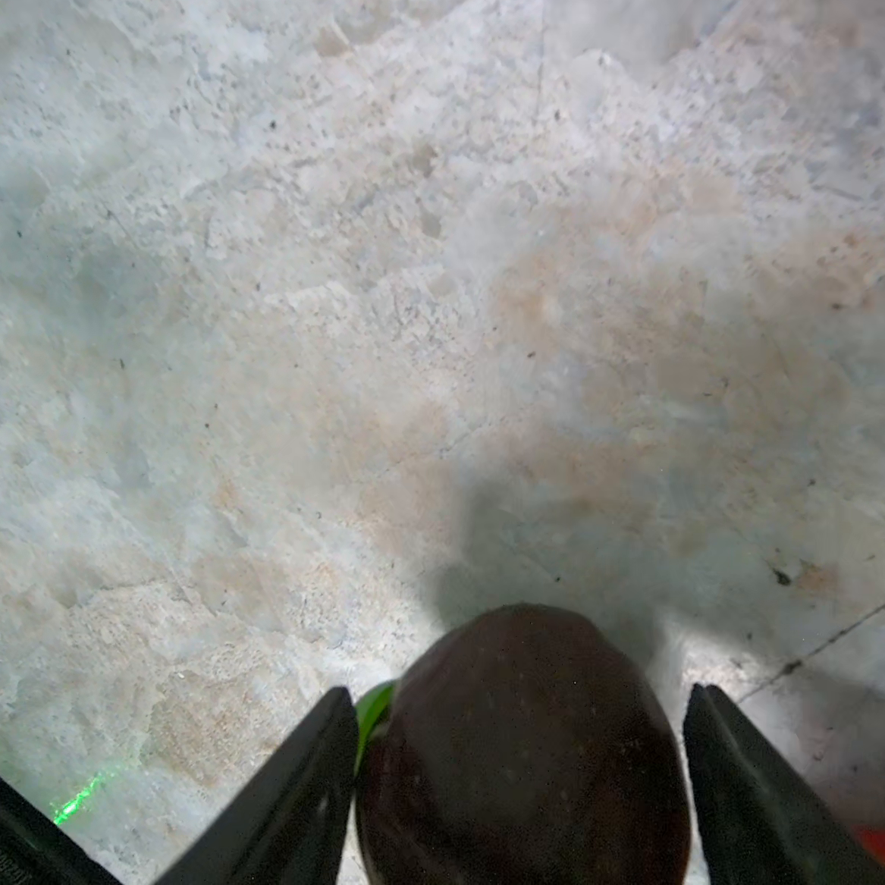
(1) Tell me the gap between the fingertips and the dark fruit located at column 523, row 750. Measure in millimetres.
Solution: 19 mm
